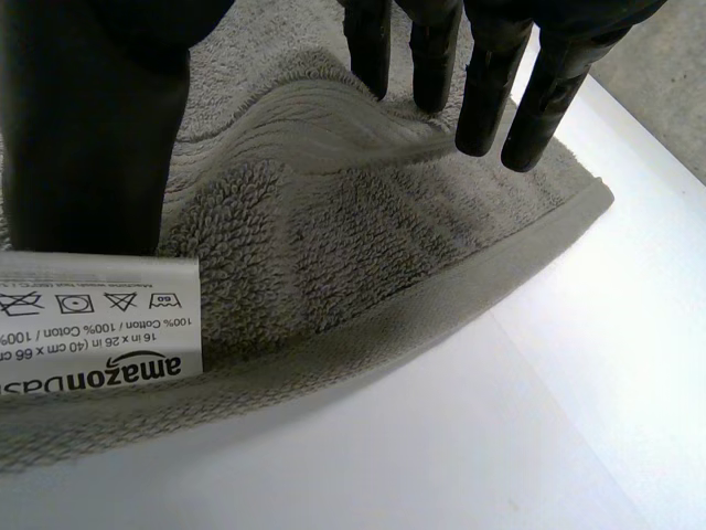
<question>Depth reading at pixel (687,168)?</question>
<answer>About 54.1 cm</answer>
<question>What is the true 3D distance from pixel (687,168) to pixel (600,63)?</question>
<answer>About 17.9 cm</answer>
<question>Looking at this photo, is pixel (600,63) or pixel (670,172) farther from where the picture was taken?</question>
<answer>Pixel (600,63)</answer>
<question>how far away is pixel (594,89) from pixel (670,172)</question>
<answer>About 15.1 cm</answer>
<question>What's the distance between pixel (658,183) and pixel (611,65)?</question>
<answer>About 23.7 cm</answer>
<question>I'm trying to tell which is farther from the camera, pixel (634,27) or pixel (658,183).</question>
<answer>Pixel (634,27)</answer>
